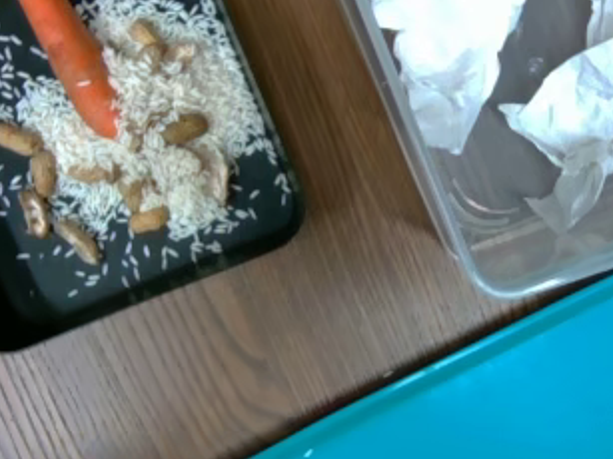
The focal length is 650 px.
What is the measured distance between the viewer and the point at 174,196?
0.37 m

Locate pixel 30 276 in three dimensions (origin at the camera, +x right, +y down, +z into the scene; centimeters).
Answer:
(-14.9, 2.7, 38.5)

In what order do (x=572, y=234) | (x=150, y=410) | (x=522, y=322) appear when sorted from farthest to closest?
1. (x=150, y=410)
2. (x=522, y=322)
3. (x=572, y=234)

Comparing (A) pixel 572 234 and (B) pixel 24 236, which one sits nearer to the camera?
(A) pixel 572 234

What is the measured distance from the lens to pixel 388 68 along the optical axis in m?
0.28

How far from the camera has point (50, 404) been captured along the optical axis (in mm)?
390

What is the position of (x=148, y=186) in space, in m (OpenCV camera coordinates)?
(-0.081, -0.022, 0.365)

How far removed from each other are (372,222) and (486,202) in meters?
0.07

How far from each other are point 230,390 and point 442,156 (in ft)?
0.59

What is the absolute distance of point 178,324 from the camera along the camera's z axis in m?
0.38

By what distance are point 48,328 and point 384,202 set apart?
199 mm

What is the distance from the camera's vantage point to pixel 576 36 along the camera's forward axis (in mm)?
354

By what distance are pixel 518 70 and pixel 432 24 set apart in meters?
0.07

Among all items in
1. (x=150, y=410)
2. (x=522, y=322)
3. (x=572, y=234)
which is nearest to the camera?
(x=572, y=234)

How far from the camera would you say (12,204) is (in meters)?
0.38

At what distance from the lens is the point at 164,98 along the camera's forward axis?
35.7cm

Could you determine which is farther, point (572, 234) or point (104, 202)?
point (104, 202)

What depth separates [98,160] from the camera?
36.8 cm

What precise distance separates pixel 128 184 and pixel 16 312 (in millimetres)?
99

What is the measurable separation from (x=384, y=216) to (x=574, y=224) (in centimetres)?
10.6

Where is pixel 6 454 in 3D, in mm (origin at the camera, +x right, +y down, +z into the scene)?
(-169, 129, 393)

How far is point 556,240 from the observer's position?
1.089 ft
